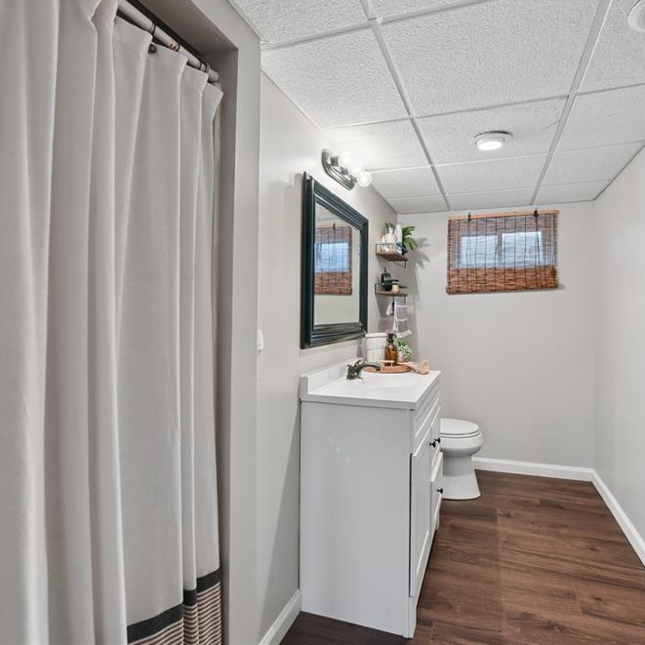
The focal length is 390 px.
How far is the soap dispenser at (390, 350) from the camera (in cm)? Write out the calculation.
Endpoints: (391, 332), (391, 365)
Actual size ≈ 18.9 cm
Size in pixels = 365 - 332 = 33 px
Depth = focal length × actual size / size in pixels = 390 × 18.9 / 33 = 223.4 cm
